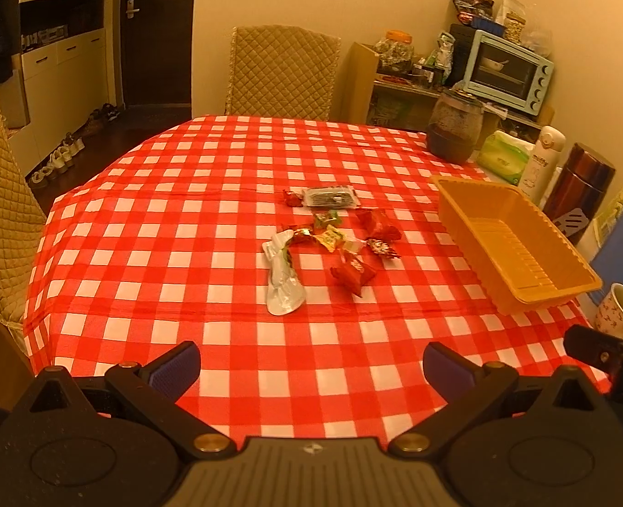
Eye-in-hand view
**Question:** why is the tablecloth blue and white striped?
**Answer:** it's actually a red and white checkered tablecloth, not blue stripes.

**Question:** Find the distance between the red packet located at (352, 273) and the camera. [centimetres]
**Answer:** About 38.0 centimetres

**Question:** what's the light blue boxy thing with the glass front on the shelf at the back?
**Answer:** it looks like a small countertop oven.

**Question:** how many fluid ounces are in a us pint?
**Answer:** there are 16 us fluid ounces in a us pint.

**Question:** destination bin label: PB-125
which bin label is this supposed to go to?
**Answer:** bin PB-125

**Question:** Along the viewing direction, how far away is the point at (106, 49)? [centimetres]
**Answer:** About 222.2 centimetres

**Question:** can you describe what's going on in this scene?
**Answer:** a dark two-fingered gripper is reaching over a table with a checkered cloth, where a small pile of shiny wrapped snacks or candies sits in the middle. there's an empty yellowish-orange basket on the right, with bottles and a shelf of kitchen stuff behind it. a quilted chair, a dark door and some shoes on the floor are in the background.

